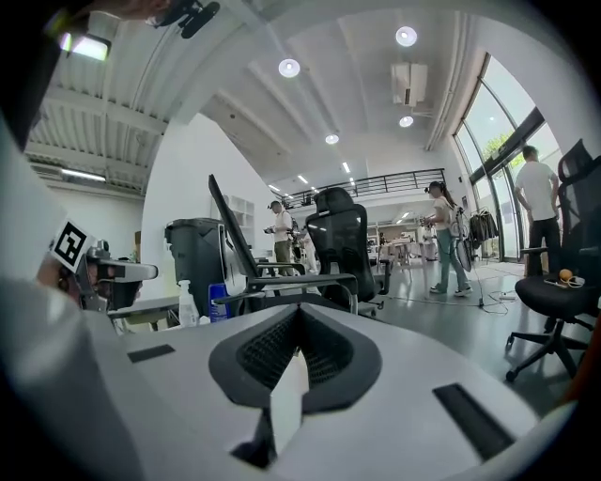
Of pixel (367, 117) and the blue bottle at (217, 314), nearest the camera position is the blue bottle at (217, 314).
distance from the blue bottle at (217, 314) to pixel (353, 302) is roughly 0.43 m
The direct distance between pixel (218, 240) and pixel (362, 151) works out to 6.06 m.
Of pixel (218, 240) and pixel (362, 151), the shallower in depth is pixel (218, 240).
